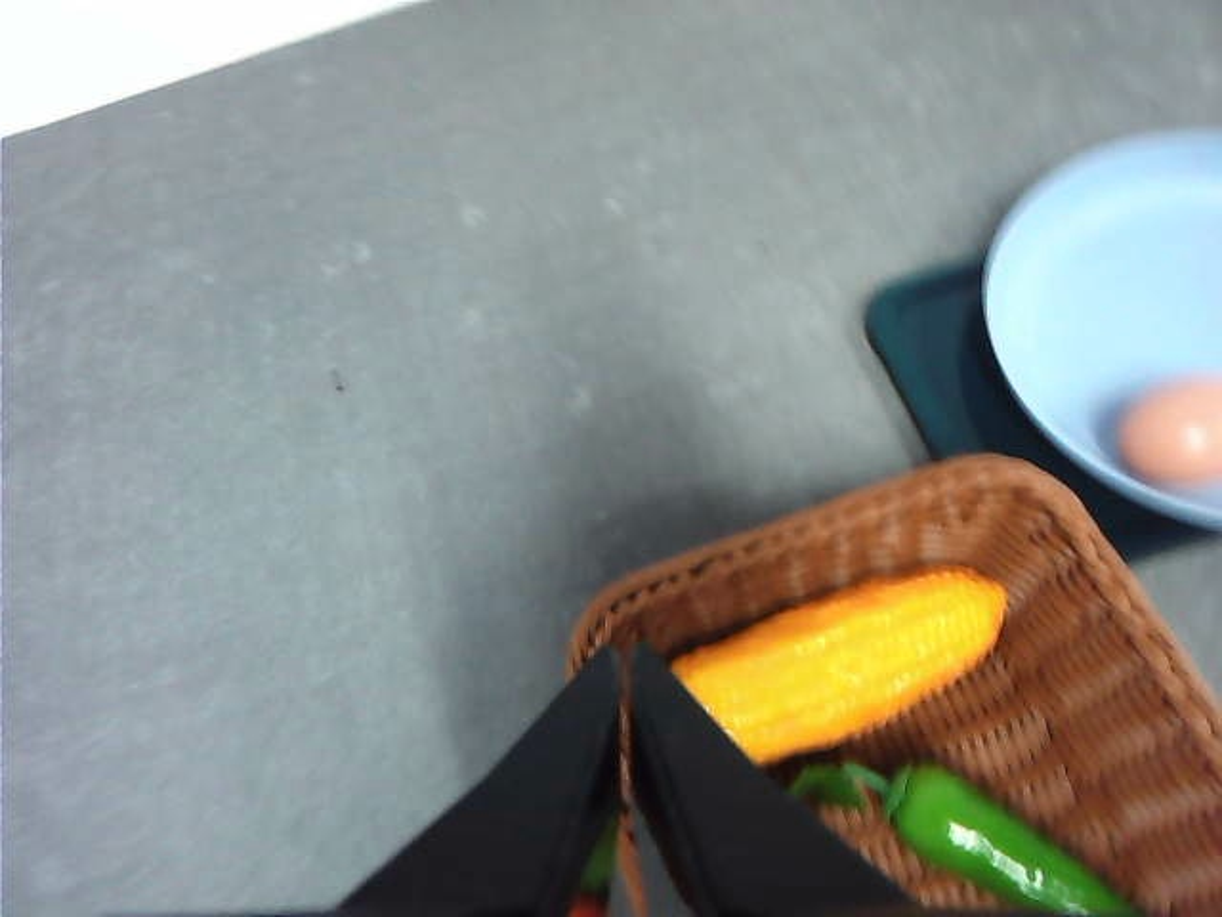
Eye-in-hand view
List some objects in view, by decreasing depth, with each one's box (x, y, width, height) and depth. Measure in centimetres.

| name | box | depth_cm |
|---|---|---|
| dark green tray | [865, 262, 346, 296] | 43.4 |
| light blue plate | [983, 130, 239, 399] | 43.2 |
| pink egg | [1119, 376, 103, 109] | 35.4 |
| brown wicker basket | [569, 457, 653, 458] | 31.8 |
| yellow corn | [672, 567, 334, 197] | 30.5 |
| green chili pepper | [842, 764, 298, 151] | 29.4 |

